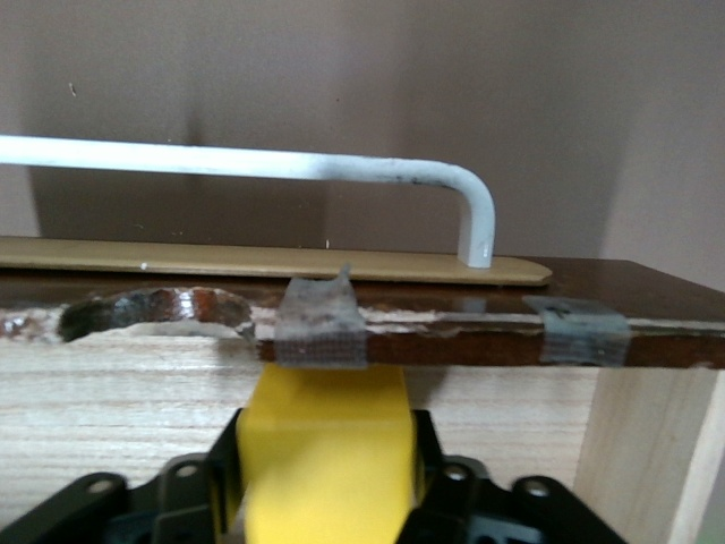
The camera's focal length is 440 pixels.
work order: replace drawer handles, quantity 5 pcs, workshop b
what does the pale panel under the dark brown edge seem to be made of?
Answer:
light-coloured wood
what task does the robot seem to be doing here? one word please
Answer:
grasping
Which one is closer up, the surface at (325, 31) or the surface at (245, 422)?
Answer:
The surface at (245, 422) is closer.
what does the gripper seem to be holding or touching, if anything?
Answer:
a yellow block-like object
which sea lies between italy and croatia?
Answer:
the adriatic sea
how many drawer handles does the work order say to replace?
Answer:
the work order says to replace 5 drawer handles.
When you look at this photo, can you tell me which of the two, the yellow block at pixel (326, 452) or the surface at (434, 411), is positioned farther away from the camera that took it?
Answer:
My answer is the surface at (434, 411).
